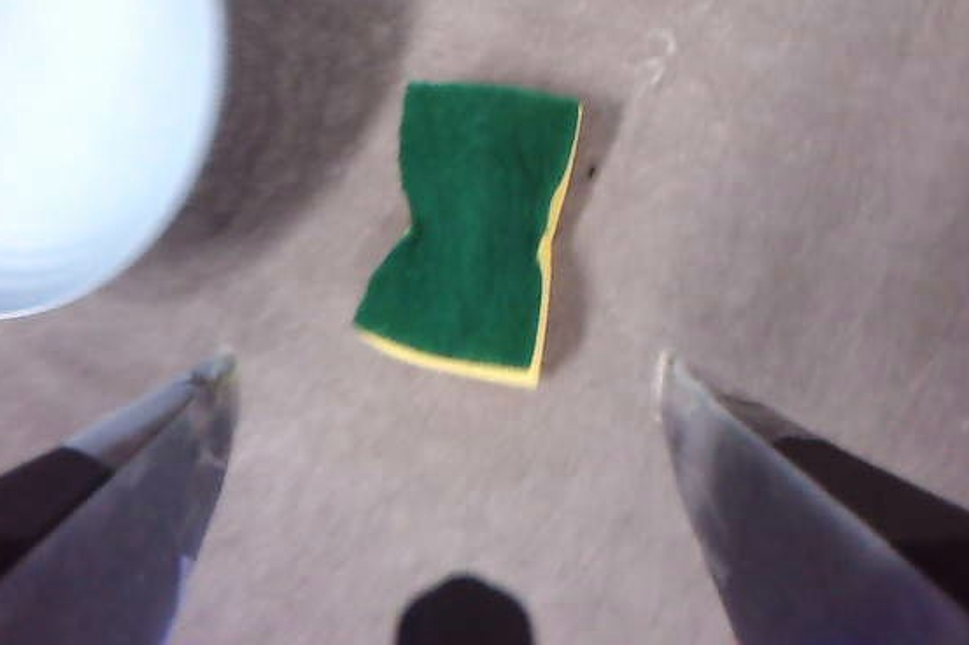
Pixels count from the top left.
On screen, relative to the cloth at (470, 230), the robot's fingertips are lower.
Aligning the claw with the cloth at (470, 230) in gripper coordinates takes 0.7 cm right and 2.9 cm down.
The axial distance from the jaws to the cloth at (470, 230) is 13.8 cm.
